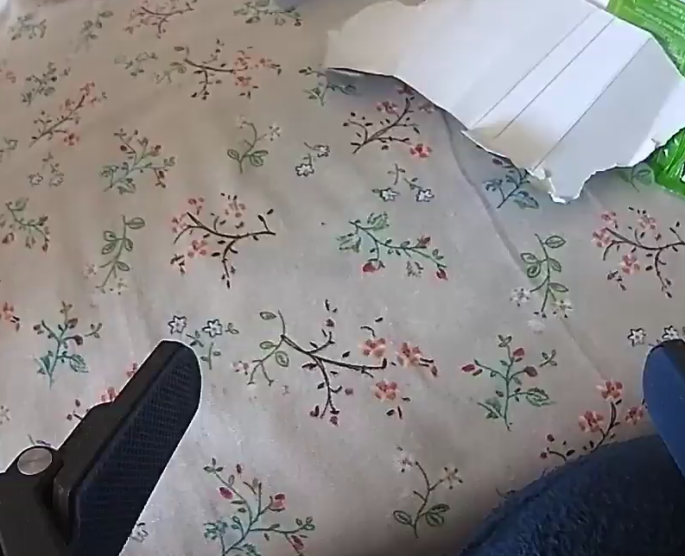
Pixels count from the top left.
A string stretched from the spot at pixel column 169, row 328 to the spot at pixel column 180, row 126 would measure 12.1cm.
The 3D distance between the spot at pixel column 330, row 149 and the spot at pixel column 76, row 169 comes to 15.4cm.
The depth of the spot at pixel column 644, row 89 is 23.7cm.
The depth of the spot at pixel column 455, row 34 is 26.2cm.
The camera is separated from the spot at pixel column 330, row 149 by 27.8cm.
